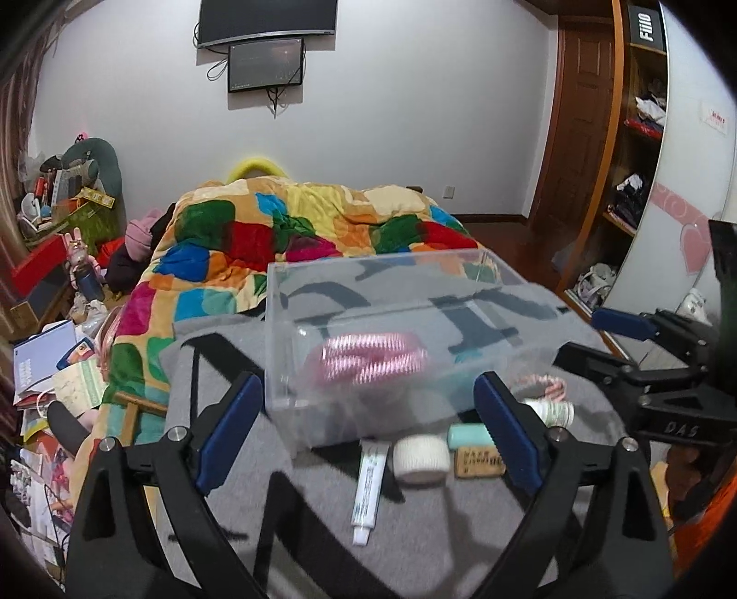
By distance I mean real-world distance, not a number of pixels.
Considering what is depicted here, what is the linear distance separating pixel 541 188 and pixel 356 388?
2.49 metres

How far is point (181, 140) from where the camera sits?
113.9 cm

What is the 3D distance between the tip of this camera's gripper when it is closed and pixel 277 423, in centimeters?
7.4

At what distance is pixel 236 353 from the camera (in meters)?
0.27

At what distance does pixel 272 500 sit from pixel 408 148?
1878 millimetres

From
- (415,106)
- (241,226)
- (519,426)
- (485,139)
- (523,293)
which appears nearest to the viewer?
(519,426)

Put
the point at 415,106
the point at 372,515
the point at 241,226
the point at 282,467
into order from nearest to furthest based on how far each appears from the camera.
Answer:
the point at 372,515 < the point at 282,467 < the point at 241,226 < the point at 415,106

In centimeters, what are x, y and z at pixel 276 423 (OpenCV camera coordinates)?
(-5.6, 7.6, 15.4)

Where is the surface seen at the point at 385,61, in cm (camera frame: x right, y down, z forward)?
(9.5, -137.8, 121.5)

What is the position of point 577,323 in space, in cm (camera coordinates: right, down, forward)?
(29.5, 3.6, 32.1)

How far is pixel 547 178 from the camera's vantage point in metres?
1.83

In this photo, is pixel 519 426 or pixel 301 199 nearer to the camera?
pixel 519 426

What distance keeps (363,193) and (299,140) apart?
852 millimetres

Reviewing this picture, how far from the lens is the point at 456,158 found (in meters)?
1.77

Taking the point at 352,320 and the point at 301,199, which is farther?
the point at 301,199

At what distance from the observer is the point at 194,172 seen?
1.29 m

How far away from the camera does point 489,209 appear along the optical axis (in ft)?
7.05

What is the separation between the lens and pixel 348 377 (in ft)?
0.48

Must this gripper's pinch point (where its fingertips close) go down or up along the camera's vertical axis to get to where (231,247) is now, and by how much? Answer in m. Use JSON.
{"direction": "up", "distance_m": 0.157}

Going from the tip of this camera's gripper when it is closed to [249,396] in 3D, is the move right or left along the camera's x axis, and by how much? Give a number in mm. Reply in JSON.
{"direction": "left", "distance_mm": 44}

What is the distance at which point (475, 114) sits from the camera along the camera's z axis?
1.57m

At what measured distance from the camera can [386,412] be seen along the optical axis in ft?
0.60

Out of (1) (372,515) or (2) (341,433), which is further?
(2) (341,433)

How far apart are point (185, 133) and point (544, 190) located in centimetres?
259.5

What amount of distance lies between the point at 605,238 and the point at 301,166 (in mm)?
1808

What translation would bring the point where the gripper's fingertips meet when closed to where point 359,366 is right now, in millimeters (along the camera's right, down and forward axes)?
(-5, 1, 17)

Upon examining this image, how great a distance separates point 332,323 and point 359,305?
0.04 metres
